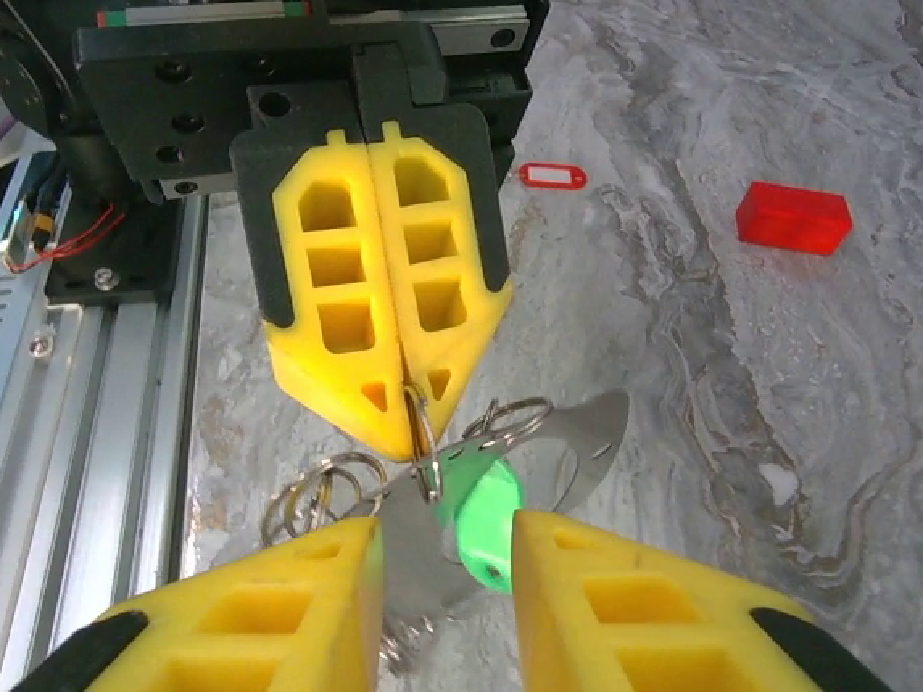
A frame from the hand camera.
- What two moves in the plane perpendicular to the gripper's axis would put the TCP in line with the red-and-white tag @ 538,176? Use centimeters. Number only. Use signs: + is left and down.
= (-6.9, 3.5)
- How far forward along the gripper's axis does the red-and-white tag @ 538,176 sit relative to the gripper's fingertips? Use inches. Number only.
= 14.7
